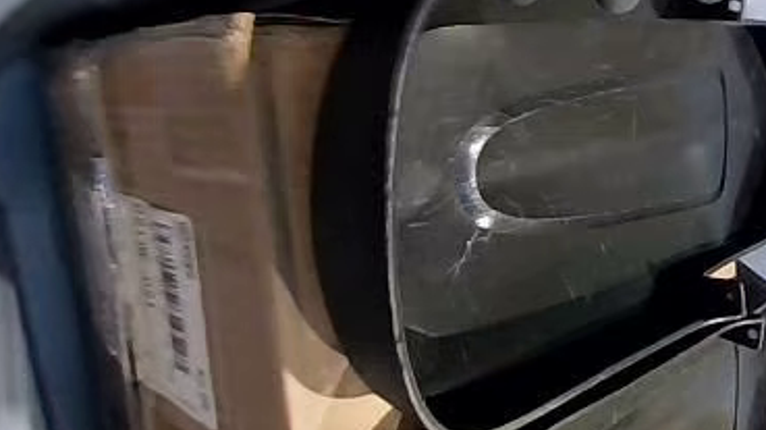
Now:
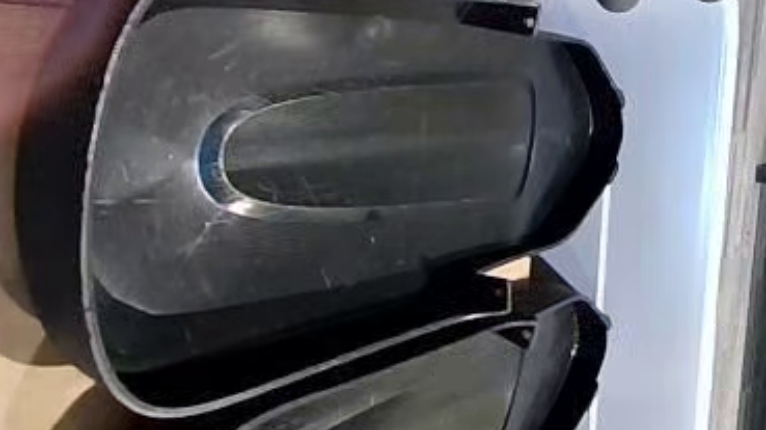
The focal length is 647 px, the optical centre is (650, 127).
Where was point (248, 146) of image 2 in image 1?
[494, 162]
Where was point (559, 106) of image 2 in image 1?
[748, 97]
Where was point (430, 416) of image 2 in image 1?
[666, 427]
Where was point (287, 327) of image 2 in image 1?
[545, 342]
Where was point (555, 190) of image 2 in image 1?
[753, 184]
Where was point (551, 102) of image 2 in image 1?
[740, 93]
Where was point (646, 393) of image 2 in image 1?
out of view
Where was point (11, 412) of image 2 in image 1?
out of view
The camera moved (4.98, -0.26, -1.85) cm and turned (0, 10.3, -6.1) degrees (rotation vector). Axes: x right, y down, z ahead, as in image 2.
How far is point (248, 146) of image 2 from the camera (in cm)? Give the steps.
In image 1: (494, 162)
Lens distortion: small
Corrected for the turn = (494, 162) rotated by (0, -10.3, 6.1) degrees = (361, 140)
Shift in x = 361 - 248 = 113 px
Pixels from centre = 361 - 650 = -289 px
Depth = (focal length * move right - pixels from centre * move ahead) / shift = (647 * 4.98 - (-289) * (-1.85)) / 113 = (3222.06 - 534.65) / 113 = 2687.41 / 113 = 23.8 cm
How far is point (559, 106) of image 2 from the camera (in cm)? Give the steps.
In image 1: (748, 97)
Lens distortion: small
Corrected for the turn = (748, 97) rotated by (0, -10.3, 6.1) degrees = (634, 102)
Shift in x = 634 - 559 = 75 px
Pixels from centre = 634 - 650 = -16 px
Depth = (focal length * move right - pixels from centre * move ahead) / shift = (647 * 4.98 - (-16) * (-1.85)) / 75 = (3222.06 - 29.6) / 75 = 3192.46 / 75 = 42.6 cm
